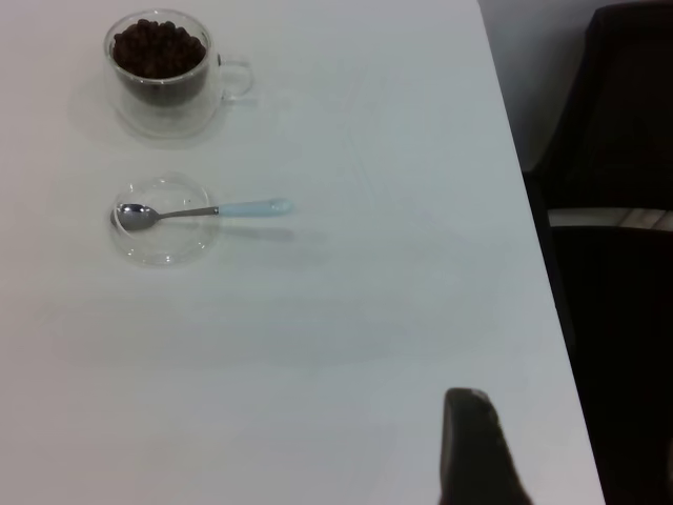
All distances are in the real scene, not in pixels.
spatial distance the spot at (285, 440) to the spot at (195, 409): 6.8 centimeters
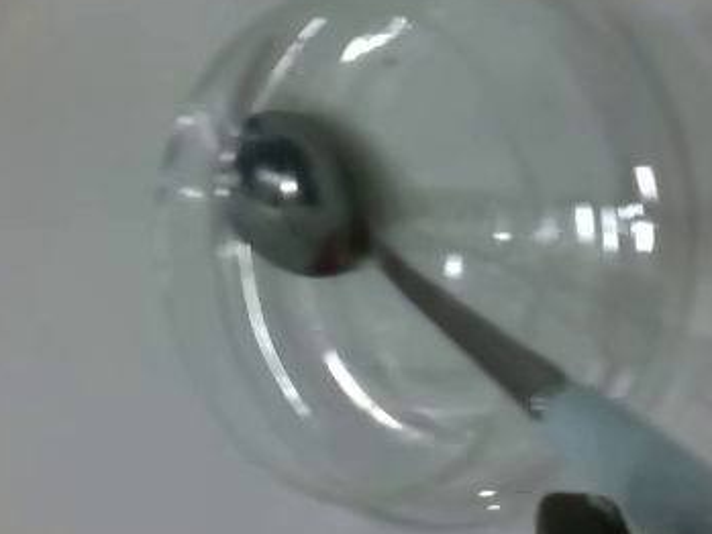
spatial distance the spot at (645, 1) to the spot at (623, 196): 2.7 centimeters
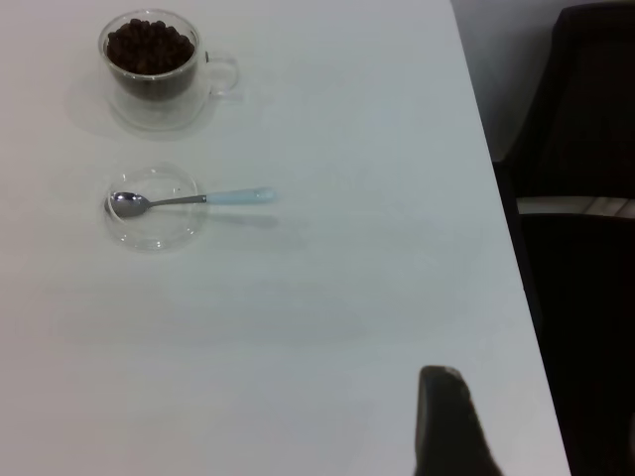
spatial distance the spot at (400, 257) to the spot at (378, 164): 10.4 centimeters
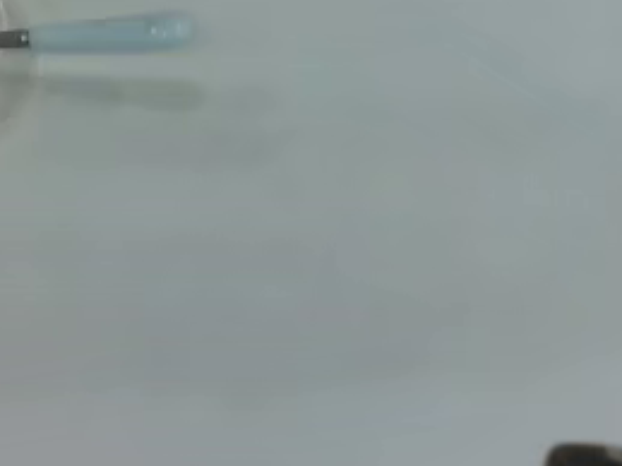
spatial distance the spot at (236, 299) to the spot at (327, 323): 3.3 centimeters
